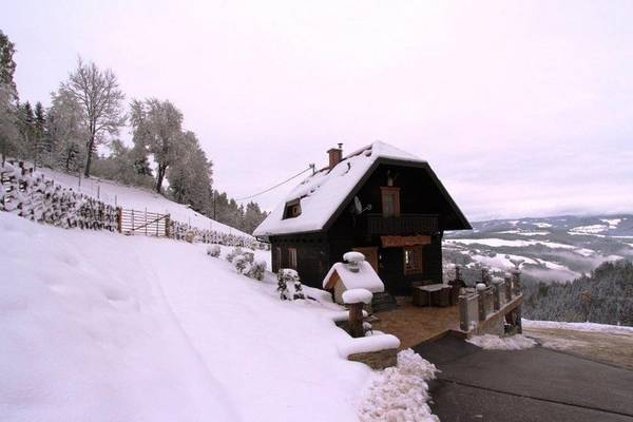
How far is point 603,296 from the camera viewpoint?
38188 mm

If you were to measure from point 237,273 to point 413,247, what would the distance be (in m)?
8.55

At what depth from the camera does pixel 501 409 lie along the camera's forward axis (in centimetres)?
517

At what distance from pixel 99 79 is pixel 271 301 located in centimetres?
4061

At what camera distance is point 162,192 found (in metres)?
44.9

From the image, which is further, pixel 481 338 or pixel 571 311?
pixel 571 311

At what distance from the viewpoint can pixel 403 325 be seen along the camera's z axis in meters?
9.73

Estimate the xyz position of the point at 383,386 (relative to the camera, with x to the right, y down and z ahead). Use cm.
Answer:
(120, 315, 523)

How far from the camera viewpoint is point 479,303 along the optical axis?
9.94 metres

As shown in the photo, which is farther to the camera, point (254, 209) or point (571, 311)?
point (254, 209)

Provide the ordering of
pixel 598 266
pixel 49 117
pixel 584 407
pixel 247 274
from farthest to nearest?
pixel 598 266
pixel 49 117
pixel 247 274
pixel 584 407

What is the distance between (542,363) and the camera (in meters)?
7.50

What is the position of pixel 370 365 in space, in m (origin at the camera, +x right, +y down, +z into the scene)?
(1.10, 3.13, 5.90)

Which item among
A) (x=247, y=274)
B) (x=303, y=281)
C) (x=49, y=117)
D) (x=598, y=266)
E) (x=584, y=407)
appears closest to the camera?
(x=584, y=407)

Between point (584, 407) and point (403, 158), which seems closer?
point (584, 407)

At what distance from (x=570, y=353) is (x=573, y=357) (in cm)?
37

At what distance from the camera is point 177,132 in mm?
40906

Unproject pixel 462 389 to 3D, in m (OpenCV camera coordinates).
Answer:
(2.97, 3.64, 5.94)

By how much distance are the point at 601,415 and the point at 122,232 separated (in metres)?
22.1

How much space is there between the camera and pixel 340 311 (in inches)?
342

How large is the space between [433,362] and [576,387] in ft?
9.08

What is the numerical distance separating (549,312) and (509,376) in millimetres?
41209

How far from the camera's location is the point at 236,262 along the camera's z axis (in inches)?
476
